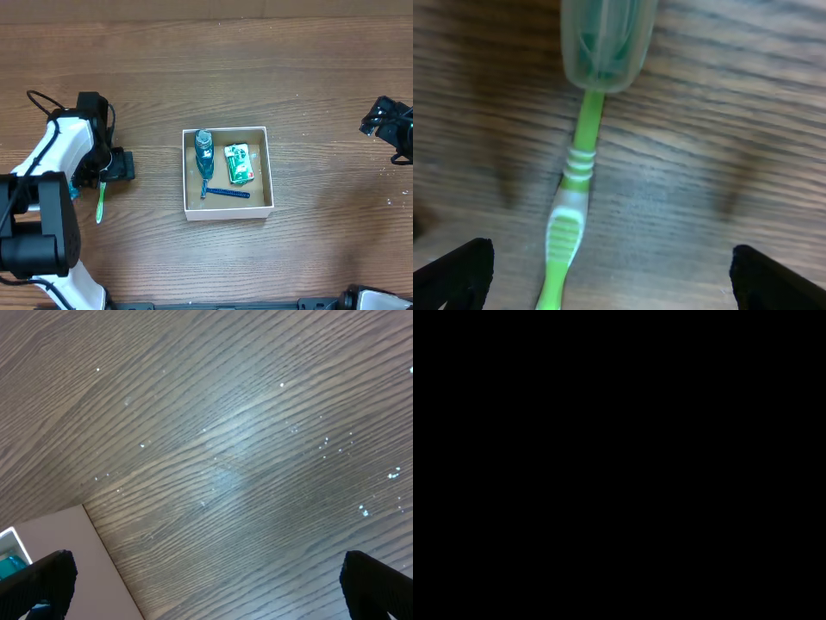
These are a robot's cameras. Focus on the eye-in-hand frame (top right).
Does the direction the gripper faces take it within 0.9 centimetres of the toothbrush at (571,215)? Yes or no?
No.
